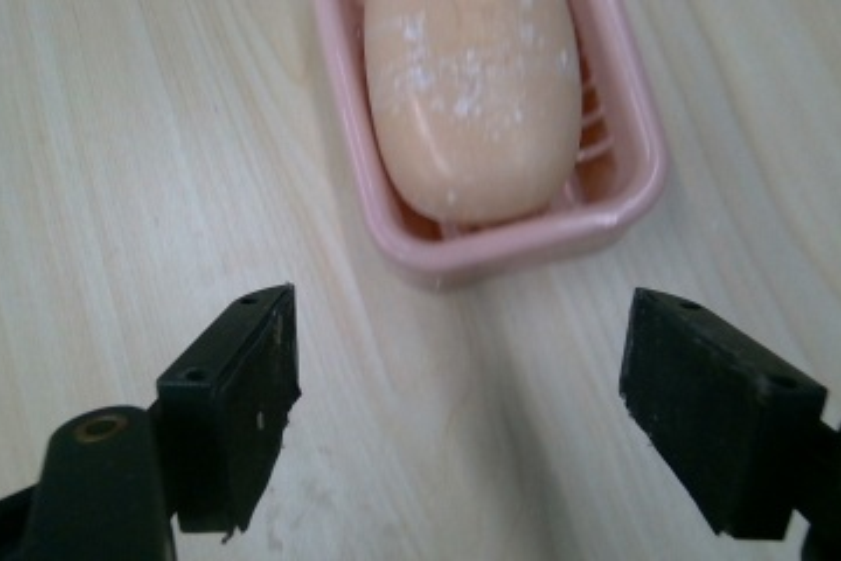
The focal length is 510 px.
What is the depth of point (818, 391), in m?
0.06
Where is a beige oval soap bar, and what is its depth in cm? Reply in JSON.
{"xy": [470, 59], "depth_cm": 13.1}
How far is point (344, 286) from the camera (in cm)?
17.1
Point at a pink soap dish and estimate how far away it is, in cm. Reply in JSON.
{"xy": [442, 253], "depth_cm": 13.6}
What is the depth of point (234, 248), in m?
0.18
